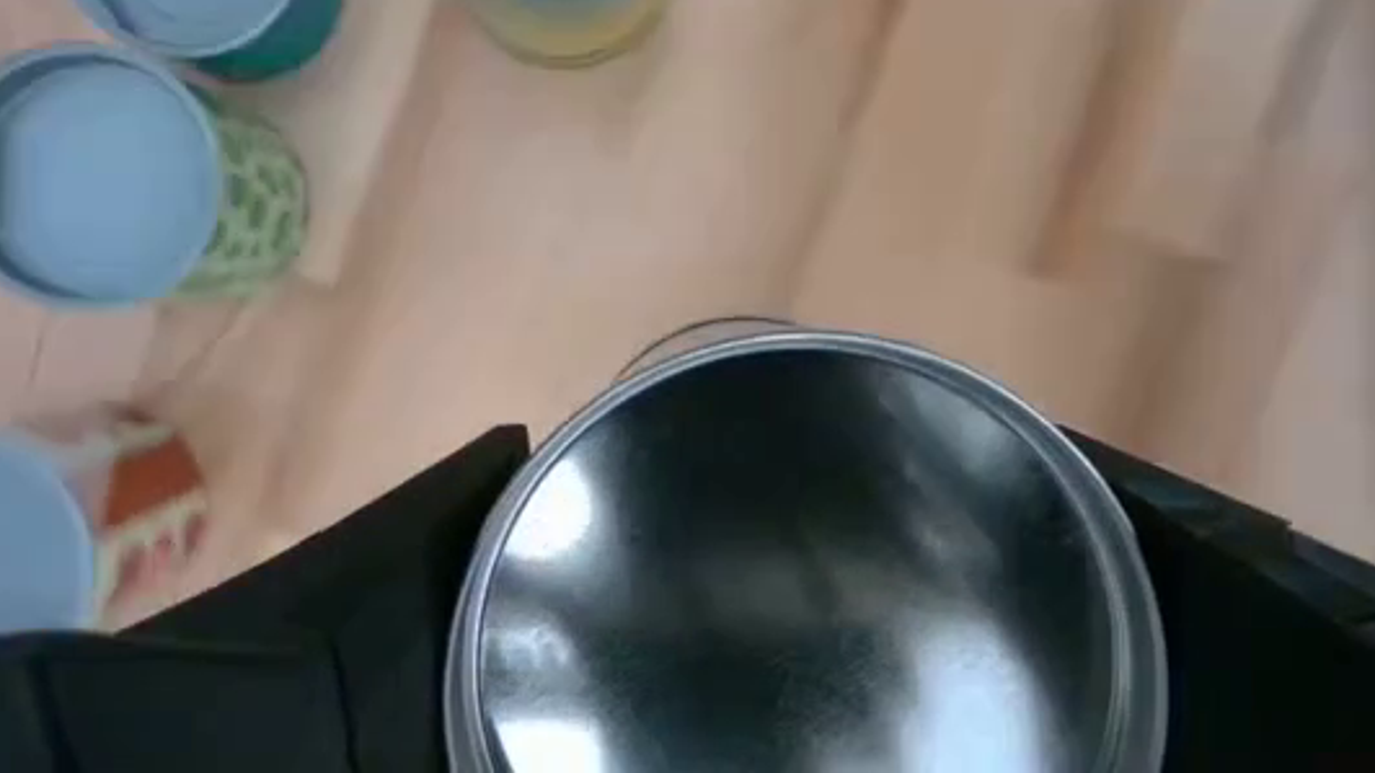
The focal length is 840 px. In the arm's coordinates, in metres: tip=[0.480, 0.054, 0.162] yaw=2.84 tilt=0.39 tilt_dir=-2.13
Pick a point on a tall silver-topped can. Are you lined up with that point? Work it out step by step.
Tall silver-topped can: at (807, 554)
Where the gripper would land: (783, 457)
Error right in the image ≈ -0.002 m
Error up in the image ≈ -0.008 m
Image right, in the arm's axes = (cos(yaw), sin(yaw)) = (cos(2.84), sin(2.84)) = (-0.955, 0.297)
Image up, in the arm's axes = (-sin(yaw), cos(yaw)) = (-0.297, -0.955)
Move = error right × image right + error up × image up = -0.002 × (-0.955, 0.297) + (-0.008) × (-0.297, -0.955) = (0.004, 0.007) m
Target = tip + move = (0.480, 0.054) + (0.004, 0.007) = (0.484, 0.061) m
Distance to move = √(0.004² + 0.007²) = 0.008 m
Lined up (within 0.02 m)? 0.008 < 0.02, so yes
